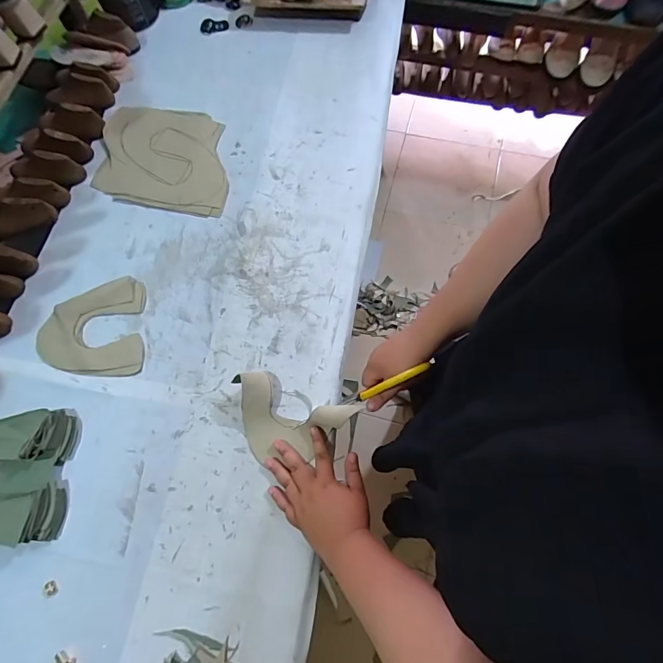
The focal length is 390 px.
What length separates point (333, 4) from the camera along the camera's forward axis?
0.800 metres

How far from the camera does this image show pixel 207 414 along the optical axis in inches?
22.91

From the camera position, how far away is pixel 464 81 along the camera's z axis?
1361 millimetres

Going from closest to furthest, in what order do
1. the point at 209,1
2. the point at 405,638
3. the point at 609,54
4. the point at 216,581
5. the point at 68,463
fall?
the point at 405,638 → the point at 216,581 → the point at 68,463 → the point at 209,1 → the point at 609,54

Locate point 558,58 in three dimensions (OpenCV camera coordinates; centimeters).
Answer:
(70.4, -84.5, 120.5)

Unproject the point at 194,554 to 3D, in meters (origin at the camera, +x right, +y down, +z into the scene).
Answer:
(-0.183, 0.298, 0.520)

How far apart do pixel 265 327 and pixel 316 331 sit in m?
0.082

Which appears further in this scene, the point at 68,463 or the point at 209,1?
the point at 209,1

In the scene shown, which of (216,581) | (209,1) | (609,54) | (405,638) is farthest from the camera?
(609,54)

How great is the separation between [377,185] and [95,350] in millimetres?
552

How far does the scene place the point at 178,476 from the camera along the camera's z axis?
1.816ft

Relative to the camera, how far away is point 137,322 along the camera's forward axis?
2.093 ft

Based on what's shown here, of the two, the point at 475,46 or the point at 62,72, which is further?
the point at 475,46

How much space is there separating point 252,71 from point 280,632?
0.978 metres

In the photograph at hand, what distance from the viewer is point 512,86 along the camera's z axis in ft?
4.375

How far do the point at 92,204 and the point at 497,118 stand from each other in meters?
1.582

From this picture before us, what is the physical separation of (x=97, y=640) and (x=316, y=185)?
74.3cm

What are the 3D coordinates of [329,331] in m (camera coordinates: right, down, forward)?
(-0.004, 0.001, 0.612)

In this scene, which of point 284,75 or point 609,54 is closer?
point 284,75

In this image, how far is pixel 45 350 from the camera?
62.2 centimetres

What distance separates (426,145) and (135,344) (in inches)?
61.06

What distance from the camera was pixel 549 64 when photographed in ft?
4.037

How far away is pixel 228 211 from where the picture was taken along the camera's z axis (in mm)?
692
